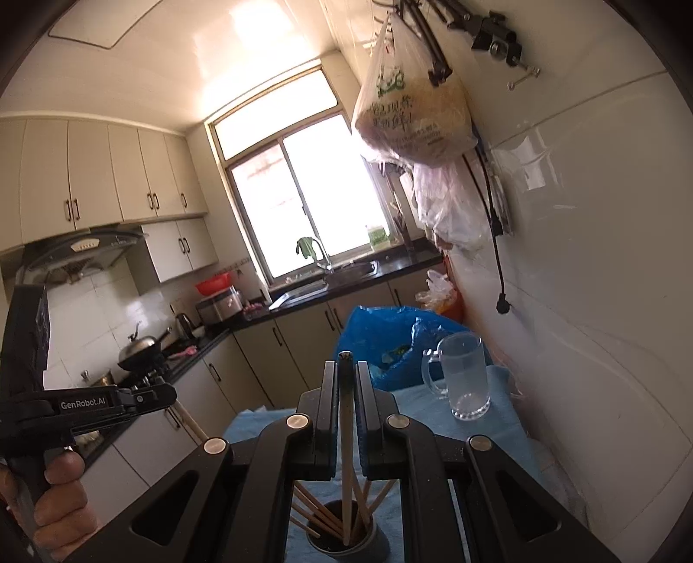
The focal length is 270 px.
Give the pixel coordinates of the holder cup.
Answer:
(346, 541)

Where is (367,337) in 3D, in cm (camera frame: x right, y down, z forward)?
(8.2, 12.1, 84.7)

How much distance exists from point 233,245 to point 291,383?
1239 millimetres

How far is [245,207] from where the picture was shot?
211.4 centimetres

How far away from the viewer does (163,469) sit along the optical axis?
82.7cm

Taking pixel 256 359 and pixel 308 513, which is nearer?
pixel 308 513

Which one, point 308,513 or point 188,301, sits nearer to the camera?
point 308,513

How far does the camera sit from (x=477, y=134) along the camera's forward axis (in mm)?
387

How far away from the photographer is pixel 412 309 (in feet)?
2.754

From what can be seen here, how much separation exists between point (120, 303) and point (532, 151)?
2.112m

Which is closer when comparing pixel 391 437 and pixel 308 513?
pixel 391 437

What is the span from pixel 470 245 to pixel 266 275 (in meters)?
1.948

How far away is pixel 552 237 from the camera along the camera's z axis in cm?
30.0

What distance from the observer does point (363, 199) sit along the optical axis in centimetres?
194.2

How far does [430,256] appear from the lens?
4.670 ft

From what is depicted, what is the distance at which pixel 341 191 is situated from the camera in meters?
1.950

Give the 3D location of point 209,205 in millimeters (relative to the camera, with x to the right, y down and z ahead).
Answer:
(-1156, -832, 2027)

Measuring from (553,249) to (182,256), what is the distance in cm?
209.9
